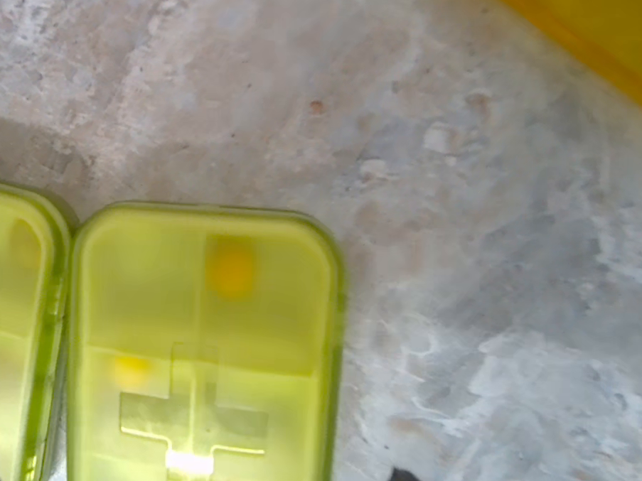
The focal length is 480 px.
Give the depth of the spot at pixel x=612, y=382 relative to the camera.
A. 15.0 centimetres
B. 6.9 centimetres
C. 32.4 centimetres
A. 15.0 centimetres

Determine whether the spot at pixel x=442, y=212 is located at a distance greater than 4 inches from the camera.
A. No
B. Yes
B. Yes

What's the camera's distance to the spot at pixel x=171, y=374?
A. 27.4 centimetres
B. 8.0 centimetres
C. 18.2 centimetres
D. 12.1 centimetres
D. 12.1 centimetres

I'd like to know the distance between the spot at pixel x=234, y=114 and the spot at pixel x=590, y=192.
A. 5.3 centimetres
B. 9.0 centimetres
B. 9.0 centimetres

